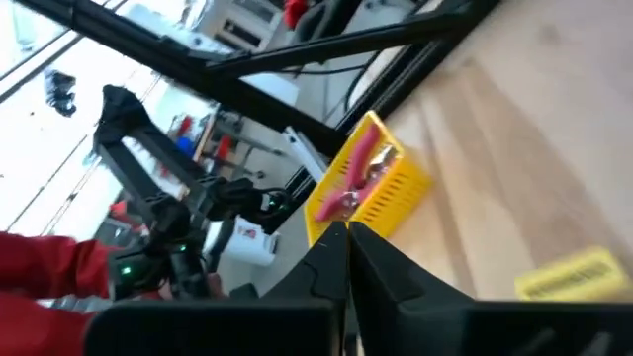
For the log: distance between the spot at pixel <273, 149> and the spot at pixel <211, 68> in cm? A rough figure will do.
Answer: 356 cm
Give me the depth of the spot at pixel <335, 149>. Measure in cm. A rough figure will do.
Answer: 49 cm
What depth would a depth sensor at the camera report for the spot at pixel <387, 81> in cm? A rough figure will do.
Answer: 45 cm
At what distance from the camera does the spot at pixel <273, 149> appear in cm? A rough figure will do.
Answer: 394 cm
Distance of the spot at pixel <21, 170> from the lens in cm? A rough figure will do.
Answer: 324 cm
